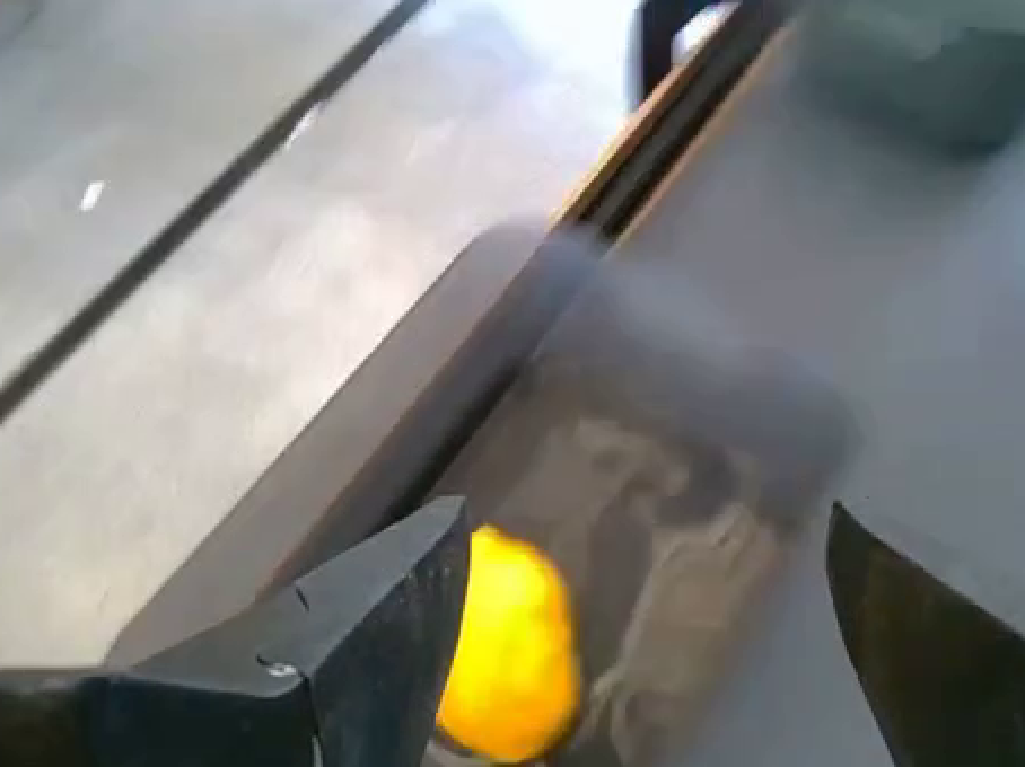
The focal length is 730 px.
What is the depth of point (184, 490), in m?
1.272
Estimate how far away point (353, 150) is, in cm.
160.6
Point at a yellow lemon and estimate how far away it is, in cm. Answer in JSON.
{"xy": [513, 686], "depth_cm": 22.0}
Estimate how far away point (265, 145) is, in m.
1.649
